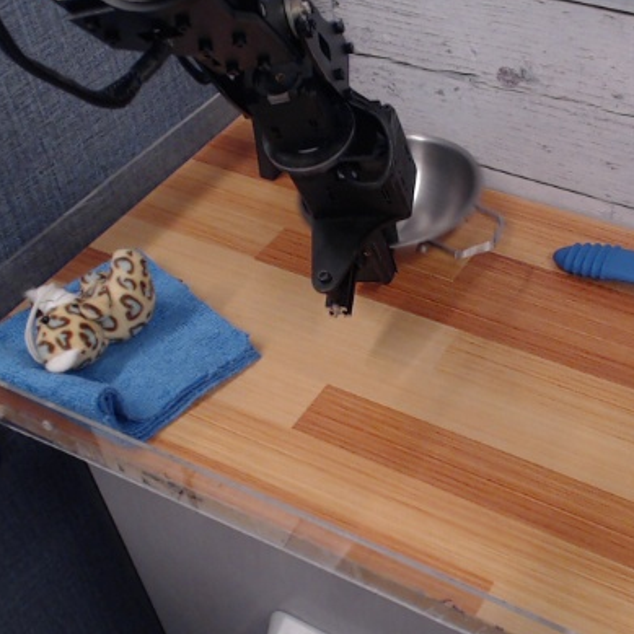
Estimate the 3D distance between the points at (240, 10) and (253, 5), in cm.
0.9
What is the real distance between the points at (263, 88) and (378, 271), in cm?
11.9
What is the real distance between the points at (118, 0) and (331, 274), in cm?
17.0
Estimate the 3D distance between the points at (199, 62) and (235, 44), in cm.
3.6
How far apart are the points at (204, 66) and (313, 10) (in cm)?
4.5
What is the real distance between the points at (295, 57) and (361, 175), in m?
0.07
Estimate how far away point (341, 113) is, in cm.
41.2
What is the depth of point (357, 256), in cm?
46.1
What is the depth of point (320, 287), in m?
0.43
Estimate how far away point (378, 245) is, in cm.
46.8
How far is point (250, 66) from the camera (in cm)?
35.1
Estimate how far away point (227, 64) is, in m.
0.35
